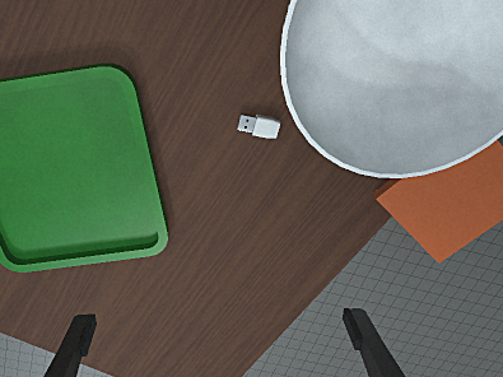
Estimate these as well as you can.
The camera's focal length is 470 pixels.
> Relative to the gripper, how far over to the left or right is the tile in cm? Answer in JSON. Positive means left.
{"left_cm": -20.2}
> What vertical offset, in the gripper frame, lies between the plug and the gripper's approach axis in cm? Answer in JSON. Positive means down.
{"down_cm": -0.3}
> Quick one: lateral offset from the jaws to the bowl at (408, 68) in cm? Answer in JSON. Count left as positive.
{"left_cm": -14.0}
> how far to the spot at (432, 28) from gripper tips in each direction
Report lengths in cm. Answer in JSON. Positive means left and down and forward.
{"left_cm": -15.1, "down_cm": -6.9, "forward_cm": 22.0}
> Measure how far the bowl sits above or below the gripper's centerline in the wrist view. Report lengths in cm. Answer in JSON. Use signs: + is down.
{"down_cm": -4.3}
